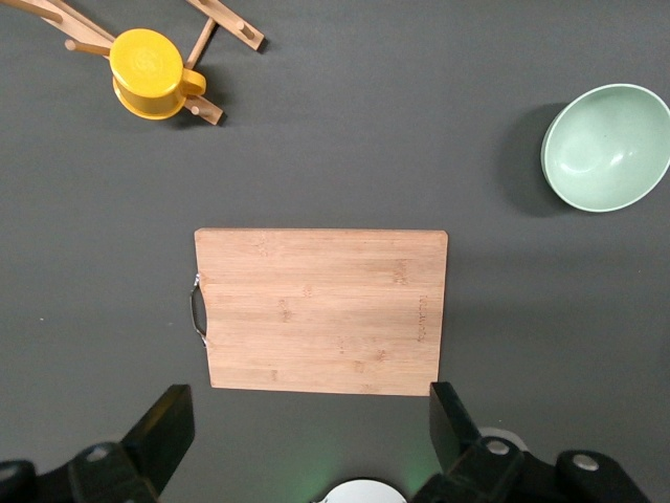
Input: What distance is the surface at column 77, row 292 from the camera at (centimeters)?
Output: I'd say 58.2 cm.
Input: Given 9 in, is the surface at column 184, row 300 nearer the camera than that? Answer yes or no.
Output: No.
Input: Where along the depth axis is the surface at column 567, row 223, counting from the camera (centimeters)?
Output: 50.7 cm.
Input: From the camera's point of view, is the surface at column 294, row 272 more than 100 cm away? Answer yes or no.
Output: No.
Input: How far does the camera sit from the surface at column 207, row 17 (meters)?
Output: Roughly 0.473 m from the viewpoint.
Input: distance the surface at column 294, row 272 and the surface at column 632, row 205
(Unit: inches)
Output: I'd say 17.0 in.
